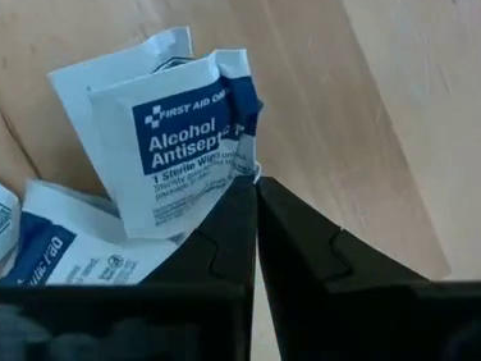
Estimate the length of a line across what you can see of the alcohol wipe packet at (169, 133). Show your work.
Physical span ≈ 4.6 cm
Opposite edges: (93, 161), (259, 101)
Apparent span = √((259 − 93)² + (161 − 101)²) = 177 px
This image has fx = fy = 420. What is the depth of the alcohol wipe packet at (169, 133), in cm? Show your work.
Distance from the camera = focal length × physical span ÷ apparent span = 420 × 4.6 ÷ 177 = 10.9 cm
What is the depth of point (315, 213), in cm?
8.3
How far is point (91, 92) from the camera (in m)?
0.103
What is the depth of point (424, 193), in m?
0.119
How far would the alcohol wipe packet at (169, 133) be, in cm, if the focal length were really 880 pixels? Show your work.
Distance from the camera = focal length × physical span ÷ apparent span = 880 × 4.6 ÷ 177 = 22.9 cm
